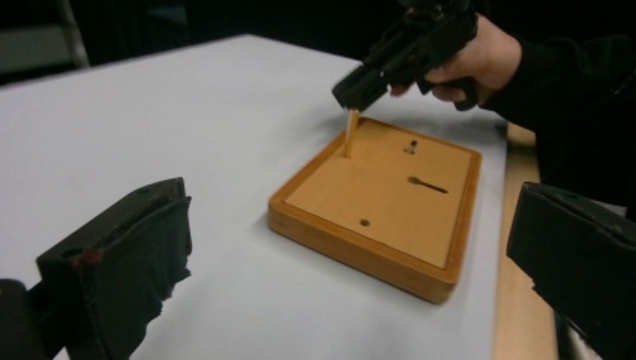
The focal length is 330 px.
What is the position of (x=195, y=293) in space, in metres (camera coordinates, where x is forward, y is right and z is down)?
(0.168, -0.063, 0.059)

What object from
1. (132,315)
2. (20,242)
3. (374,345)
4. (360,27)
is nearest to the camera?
(132,315)

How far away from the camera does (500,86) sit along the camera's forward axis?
319 mm

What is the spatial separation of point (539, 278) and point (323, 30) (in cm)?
73.9

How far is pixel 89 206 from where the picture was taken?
21.3 cm

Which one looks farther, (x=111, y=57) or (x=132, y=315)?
(x=111, y=57)

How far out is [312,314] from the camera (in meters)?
0.165

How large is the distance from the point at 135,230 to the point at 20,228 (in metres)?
0.190

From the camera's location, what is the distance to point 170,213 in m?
0.076

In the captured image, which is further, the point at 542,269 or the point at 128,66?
the point at 128,66

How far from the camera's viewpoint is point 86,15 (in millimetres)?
1494

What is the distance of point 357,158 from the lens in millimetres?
259

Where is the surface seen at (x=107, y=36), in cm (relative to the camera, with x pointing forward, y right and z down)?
(159.5, -103.7, -70.8)

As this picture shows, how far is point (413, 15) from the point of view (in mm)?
300

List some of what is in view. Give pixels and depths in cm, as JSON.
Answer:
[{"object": "thin wooden peg", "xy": [350, 134], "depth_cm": 26.3}]

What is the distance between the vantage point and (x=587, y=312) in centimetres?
6.9

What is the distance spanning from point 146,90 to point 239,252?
289 mm
